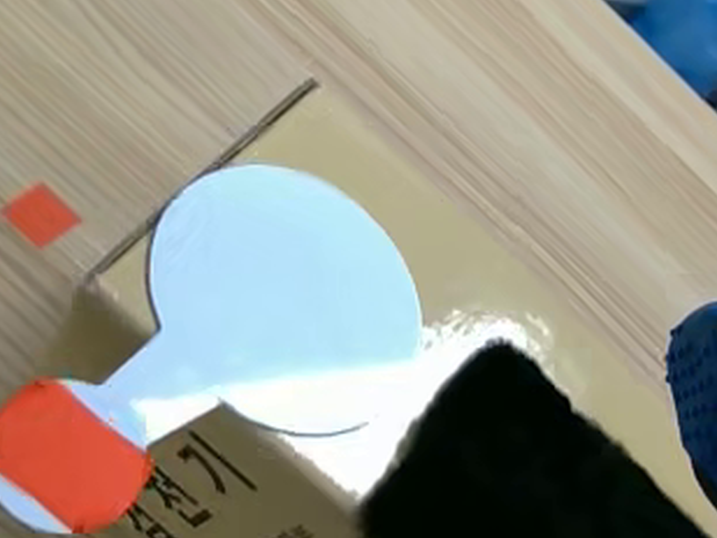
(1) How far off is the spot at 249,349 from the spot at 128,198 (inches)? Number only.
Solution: 5.9
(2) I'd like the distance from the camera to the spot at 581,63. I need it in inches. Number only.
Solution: 20.8
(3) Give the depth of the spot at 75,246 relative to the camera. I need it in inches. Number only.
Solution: 12.4
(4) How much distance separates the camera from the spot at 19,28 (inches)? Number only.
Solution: 13.6
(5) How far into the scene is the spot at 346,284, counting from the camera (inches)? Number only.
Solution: 8.9
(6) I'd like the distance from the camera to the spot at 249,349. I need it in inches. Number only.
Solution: 8.1
